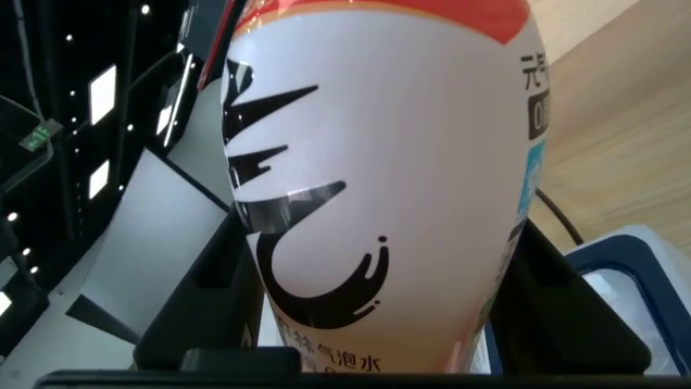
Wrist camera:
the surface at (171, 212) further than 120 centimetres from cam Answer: No.
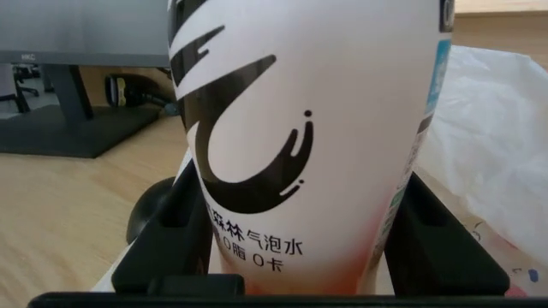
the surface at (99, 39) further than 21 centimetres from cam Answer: Yes.
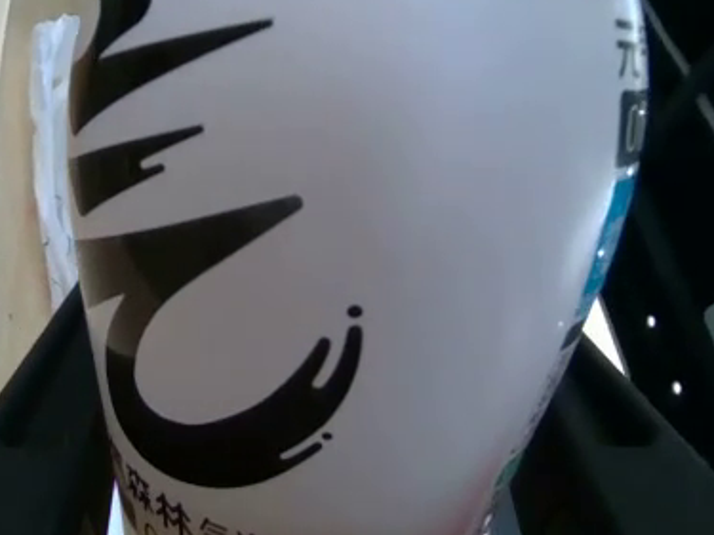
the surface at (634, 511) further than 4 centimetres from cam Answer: Yes.
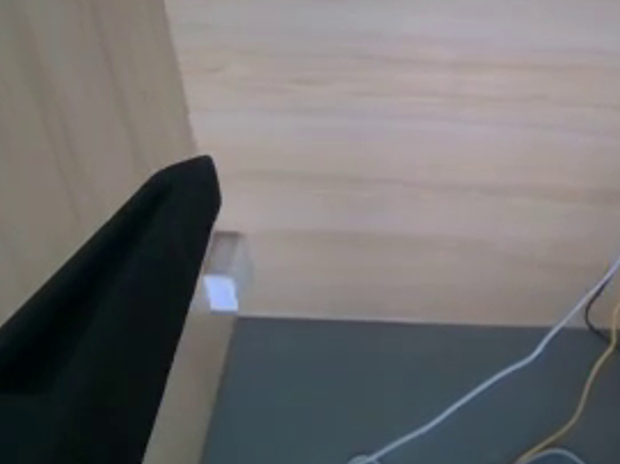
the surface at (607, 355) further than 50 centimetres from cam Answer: Yes.
